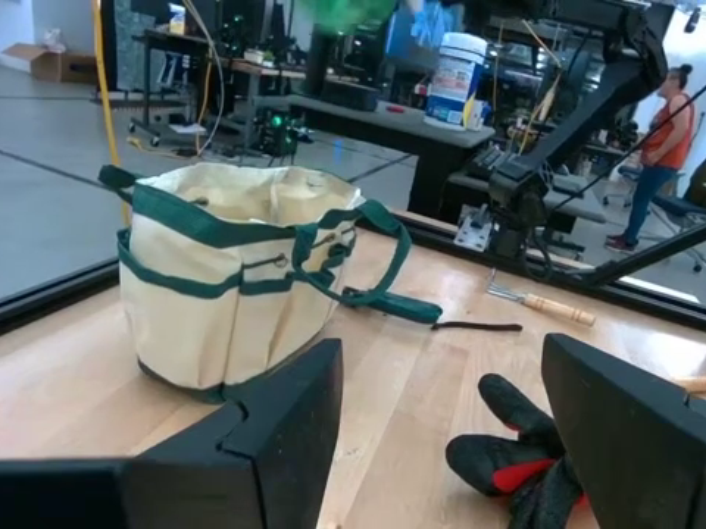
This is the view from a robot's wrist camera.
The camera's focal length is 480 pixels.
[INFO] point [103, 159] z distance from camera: 3.768m
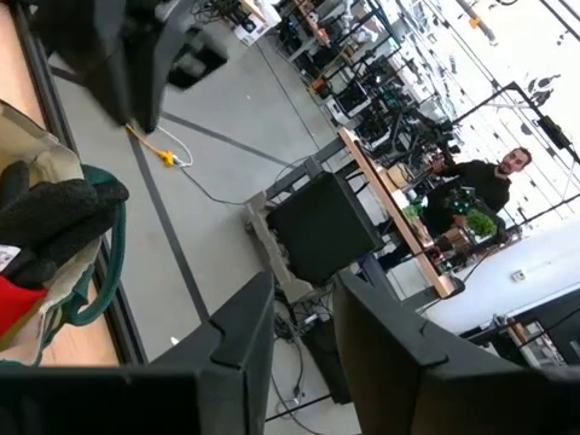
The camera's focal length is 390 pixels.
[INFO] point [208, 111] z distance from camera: 3.133m
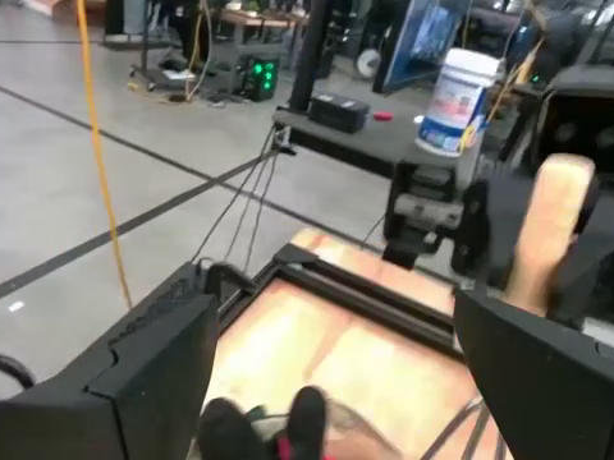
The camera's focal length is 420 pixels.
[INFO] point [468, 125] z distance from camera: 0.894m
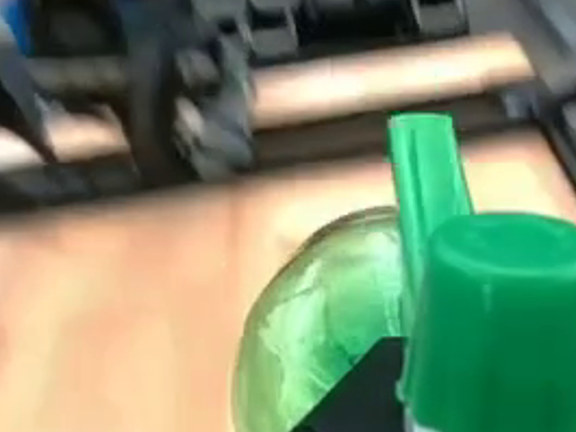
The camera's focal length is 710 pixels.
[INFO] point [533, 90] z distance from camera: 0.671m
